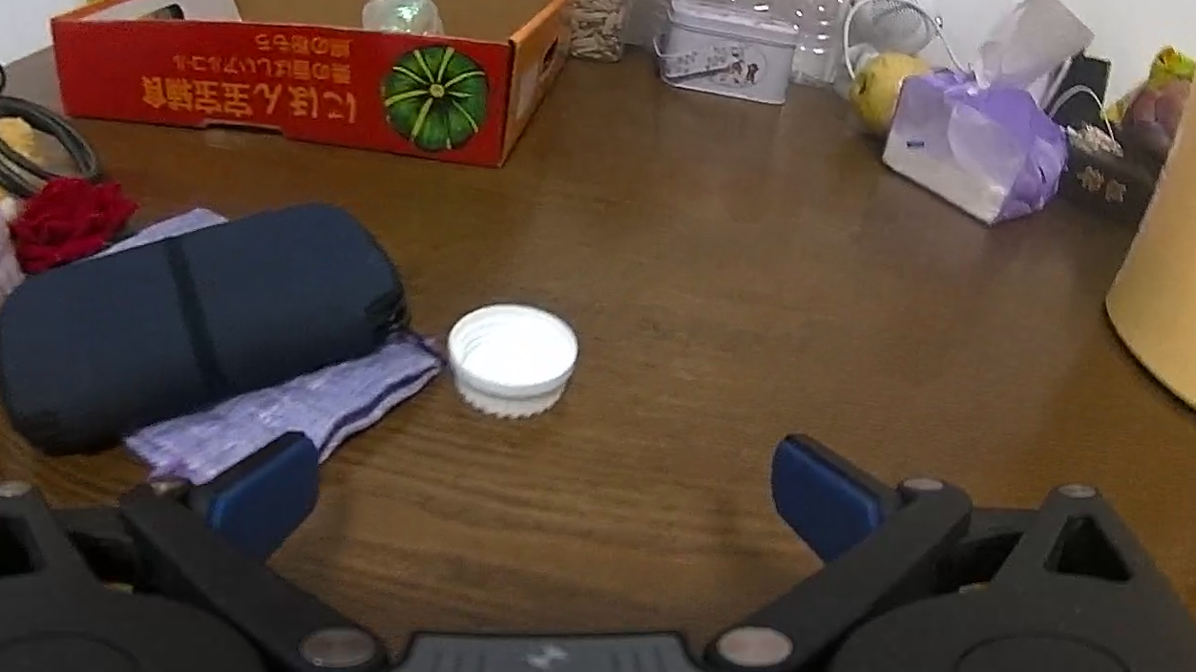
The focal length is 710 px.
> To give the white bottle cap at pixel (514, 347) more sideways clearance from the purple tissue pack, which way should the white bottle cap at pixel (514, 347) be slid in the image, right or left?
Left
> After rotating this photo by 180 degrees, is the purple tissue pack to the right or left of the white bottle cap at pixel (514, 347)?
Left
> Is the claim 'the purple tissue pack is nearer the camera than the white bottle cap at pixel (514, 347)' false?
Yes
